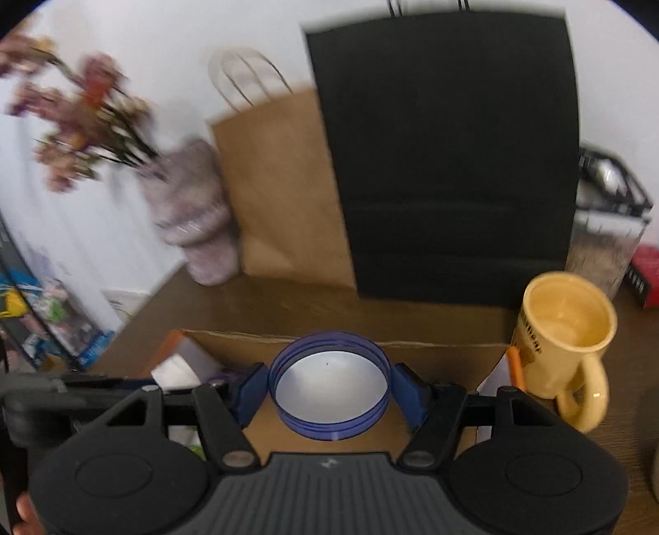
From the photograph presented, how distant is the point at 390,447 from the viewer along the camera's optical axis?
0.768 feet

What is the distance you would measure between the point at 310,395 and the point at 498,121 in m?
0.261

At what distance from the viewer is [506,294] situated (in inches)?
12.24

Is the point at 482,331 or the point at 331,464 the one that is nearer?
the point at 331,464

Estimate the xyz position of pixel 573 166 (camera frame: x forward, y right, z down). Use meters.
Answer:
(0.194, 0.221, -0.118)

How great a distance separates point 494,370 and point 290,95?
35.7 cm

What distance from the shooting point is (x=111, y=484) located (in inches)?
1.51

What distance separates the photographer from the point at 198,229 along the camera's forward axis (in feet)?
1.413

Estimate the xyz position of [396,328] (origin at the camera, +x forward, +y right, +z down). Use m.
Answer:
(0.344, 0.074, 0.036)

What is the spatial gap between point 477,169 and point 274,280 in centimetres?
33.3

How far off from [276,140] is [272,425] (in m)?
0.327

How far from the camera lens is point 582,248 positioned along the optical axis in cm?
24.9

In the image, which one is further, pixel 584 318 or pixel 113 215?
pixel 113 215

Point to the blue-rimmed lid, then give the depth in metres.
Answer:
[330,389], 0.142 metres

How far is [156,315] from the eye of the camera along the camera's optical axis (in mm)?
482

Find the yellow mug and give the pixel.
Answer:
(564, 342)

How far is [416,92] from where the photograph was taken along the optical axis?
0.718 ft

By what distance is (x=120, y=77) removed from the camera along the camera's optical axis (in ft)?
0.706
